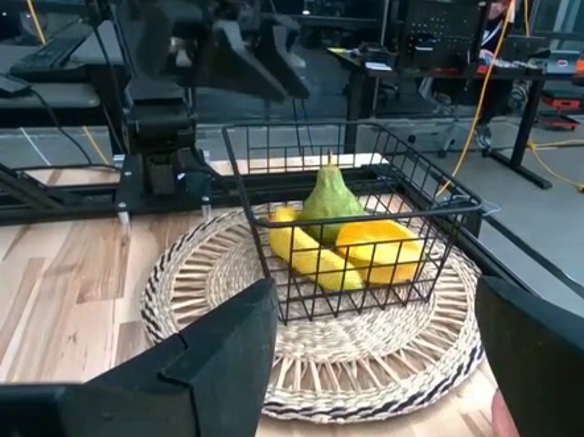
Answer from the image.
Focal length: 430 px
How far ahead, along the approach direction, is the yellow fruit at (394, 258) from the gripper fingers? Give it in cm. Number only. 31.5
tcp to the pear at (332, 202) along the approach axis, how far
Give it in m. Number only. 0.392
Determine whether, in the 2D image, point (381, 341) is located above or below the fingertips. below
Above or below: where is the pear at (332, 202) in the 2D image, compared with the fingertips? above
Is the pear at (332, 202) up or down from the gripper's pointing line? down
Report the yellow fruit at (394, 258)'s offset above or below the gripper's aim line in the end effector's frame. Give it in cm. down 14.1
